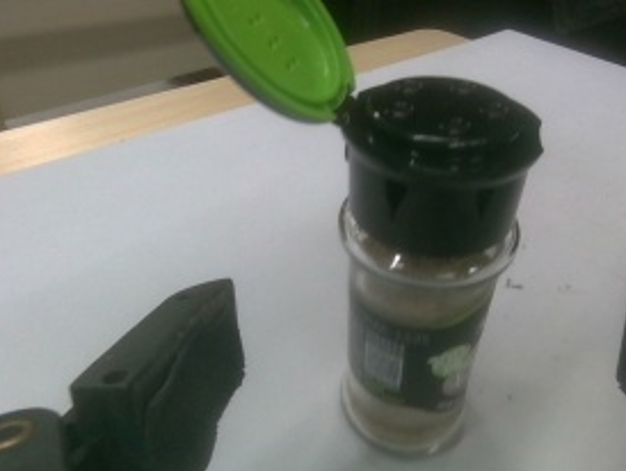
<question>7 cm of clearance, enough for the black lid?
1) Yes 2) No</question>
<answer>1</answer>
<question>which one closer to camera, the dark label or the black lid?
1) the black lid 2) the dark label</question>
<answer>1</answer>
